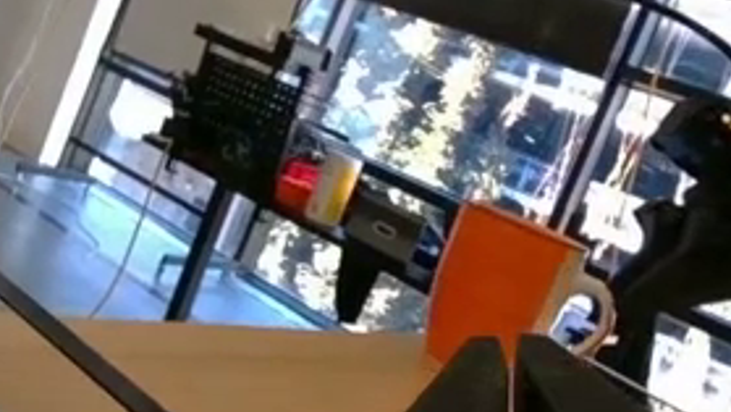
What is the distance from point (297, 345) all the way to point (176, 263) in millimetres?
3338

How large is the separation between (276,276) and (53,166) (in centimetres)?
146.9

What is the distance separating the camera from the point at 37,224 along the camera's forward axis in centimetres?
374.2

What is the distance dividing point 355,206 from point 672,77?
137.1 cm

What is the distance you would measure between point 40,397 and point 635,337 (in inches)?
14.15

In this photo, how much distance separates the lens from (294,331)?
478mm

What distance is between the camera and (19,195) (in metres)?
4.02

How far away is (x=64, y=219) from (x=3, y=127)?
0.67m

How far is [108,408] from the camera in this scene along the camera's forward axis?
300mm

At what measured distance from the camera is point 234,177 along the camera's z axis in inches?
100.75

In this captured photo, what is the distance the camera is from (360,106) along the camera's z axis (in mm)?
3684

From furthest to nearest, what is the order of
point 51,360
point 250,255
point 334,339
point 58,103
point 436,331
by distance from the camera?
point 58,103
point 250,255
point 436,331
point 334,339
point 51,360

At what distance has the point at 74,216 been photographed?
398.6cm

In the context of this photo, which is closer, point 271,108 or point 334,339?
point 334,339

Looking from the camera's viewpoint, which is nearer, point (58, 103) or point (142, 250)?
point (142, 250)

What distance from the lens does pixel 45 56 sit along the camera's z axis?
4.24 meters

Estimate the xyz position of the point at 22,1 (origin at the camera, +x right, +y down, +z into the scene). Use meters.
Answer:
(-1.606, -0.961, 4.109)

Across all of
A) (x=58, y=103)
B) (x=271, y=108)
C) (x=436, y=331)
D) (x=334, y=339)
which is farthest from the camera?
(x=58, y=103)

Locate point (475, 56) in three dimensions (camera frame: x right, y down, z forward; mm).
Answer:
(453, -608, 3445)

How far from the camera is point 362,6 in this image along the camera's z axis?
3728 millimetres

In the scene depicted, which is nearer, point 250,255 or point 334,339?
point 334,339

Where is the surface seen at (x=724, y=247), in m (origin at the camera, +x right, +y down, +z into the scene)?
(0.208, 0.024, 0.477)

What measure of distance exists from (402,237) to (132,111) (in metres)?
2.22
